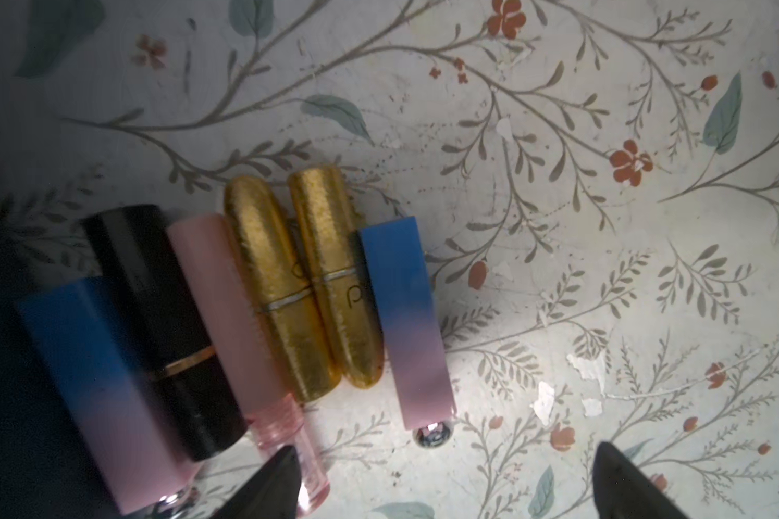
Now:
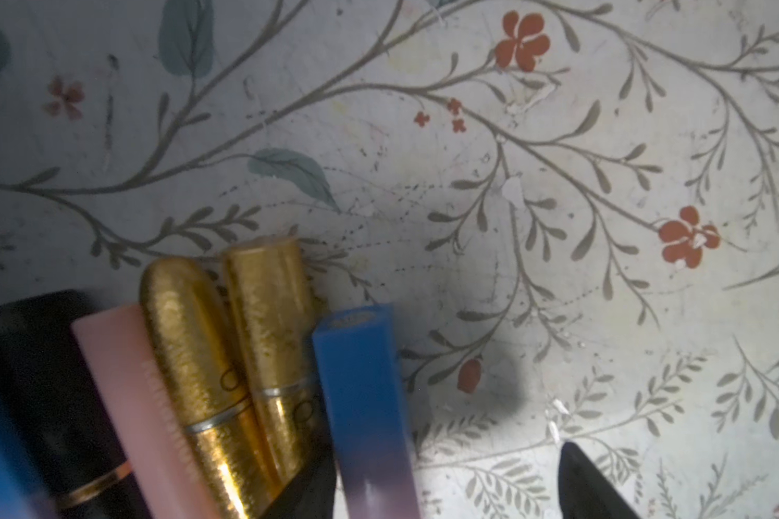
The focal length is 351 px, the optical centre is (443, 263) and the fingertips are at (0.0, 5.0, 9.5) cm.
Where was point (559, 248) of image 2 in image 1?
[539, 172]
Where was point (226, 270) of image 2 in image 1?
[291, 186]
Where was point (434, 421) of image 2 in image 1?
[451, 314]
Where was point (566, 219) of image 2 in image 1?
[543, 150]
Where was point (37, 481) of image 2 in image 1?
[138, 357]
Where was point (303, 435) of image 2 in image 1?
[355, 313]
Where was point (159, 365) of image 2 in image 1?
[240, 259]
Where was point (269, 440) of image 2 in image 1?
[329, 318]
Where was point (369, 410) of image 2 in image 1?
[408, 293]
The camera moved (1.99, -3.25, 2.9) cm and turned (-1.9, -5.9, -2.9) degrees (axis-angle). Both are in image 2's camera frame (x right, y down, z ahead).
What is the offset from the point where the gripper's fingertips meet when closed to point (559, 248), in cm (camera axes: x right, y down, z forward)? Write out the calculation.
Same point in image 1: (539, 172)
Lens distortion: small, but non-square pixels can throw off triangulation
Depth by eye: about 10.7 cm
Right of the camera = (x - centre x) * depth / focal length = (559 - 443) * 10.7 / 351 = 3.5 cm
Down from the camera = (y - centre y) * depth / focal length = (248 - 263) * 10.7 / 351 = -0.5 cm
Offset = (right, down, depth) - fingertips = (3.5, -0.5, 10.7) - (0.0, 5.0, 9.5) = (3.5, -5.5, 1.2) cm
Between the fingers? no
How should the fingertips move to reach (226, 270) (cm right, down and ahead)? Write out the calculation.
Same point in image 1: (291, 186)
Lens distortion: small
Corrected for the turn = (291, 186) rotated by (1.9, 5.9, 2.9) degrees = (335, 170)
Shift in x = 335 - 226 = 109 px
Pixels from centre = 335 - 443 = -108 px
Depth = (focal length * move right - pixels from centre * move ahead) / shift = (351 * 1.99 - (-108) * 2.9) / 109 = (698.49 - (-313.2)) / 109 = 1011.69 / 109 = 9.3 cm
Right of the camera = (x - centre x) * depth / focal length = (226 - 443) * 9.3 / 351 = -5.7 cm
Down from the camera = (y - centre y) * depth / focal length = (270 - 263) * 9.3 / 351 = 0.2 cm
Offset = (right, down, depth) - fingertips = (-5.7, 0.2, 9.3) - (0.0, 5.0, 9.5) = (-5.7, -4.8, -0.2) cm
Between the fingers? no
